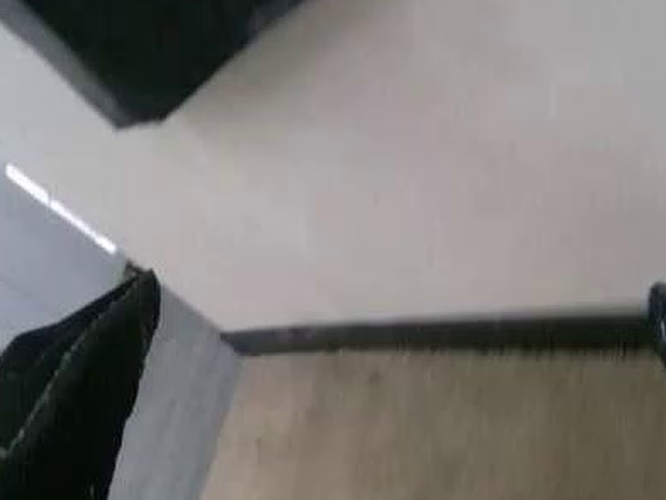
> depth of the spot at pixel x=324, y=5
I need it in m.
0.356 metres
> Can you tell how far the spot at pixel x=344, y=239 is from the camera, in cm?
57.4 centimetres
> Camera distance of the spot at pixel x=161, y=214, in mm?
704 millimetres
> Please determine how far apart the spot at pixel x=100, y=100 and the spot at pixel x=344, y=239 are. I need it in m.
0.254 metres
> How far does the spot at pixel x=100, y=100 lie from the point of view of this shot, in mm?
422 millimetres
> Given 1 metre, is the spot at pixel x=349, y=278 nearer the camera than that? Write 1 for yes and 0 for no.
1
